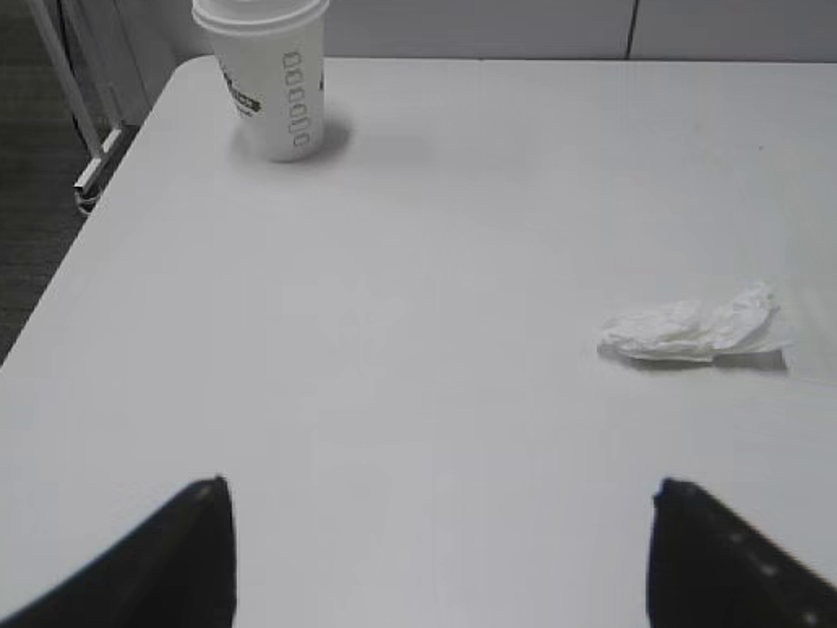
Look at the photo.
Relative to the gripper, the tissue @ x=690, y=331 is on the right.
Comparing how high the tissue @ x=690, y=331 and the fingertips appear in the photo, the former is higher.
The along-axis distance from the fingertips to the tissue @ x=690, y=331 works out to 31.4 centimeters.
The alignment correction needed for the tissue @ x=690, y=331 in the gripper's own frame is 14.2 centimeters right and 8.4 centimeters down.
